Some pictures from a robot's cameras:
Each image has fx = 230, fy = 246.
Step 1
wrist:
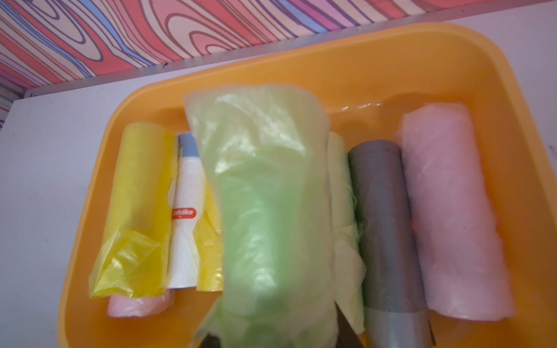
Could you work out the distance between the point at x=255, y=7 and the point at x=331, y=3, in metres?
0.098 metres
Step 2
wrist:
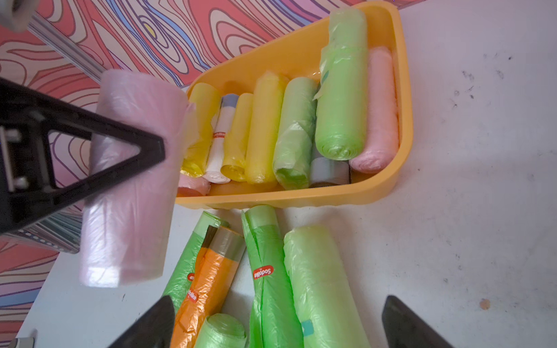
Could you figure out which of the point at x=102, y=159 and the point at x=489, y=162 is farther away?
The point at x=489, y=162
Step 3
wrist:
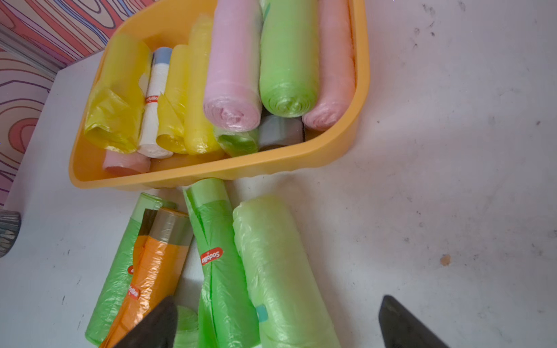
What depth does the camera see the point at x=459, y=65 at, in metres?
0.206 metres
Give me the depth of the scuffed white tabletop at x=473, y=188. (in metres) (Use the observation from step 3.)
0.174 metres
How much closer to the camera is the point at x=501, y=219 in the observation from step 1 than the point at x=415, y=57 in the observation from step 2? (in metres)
0.155 metres
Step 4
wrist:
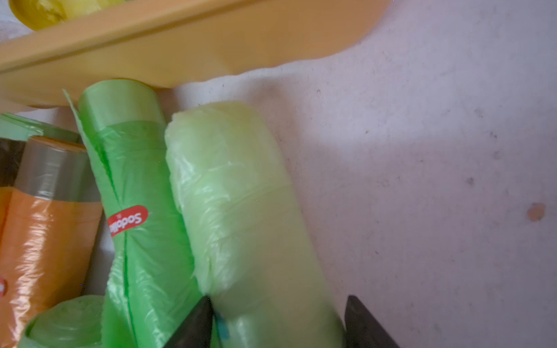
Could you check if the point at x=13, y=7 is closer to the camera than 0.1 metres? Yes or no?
No
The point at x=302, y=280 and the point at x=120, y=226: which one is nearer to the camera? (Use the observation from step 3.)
The point at x=302, y=280
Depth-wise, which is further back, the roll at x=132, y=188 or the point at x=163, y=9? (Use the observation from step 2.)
The point at x=163, y=9
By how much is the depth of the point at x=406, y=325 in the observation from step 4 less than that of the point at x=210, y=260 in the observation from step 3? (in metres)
0.091 metres
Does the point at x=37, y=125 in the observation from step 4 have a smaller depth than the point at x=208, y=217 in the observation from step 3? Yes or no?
Yes
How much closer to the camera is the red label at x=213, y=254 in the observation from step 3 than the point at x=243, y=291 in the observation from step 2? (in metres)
0.078 metres
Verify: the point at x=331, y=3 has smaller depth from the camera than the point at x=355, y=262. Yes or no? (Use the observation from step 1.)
No
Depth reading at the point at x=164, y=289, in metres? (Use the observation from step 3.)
0.229 metres
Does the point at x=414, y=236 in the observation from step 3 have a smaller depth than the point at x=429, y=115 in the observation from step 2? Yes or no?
Yes
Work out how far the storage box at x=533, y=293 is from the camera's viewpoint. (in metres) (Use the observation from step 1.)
0.133 metres
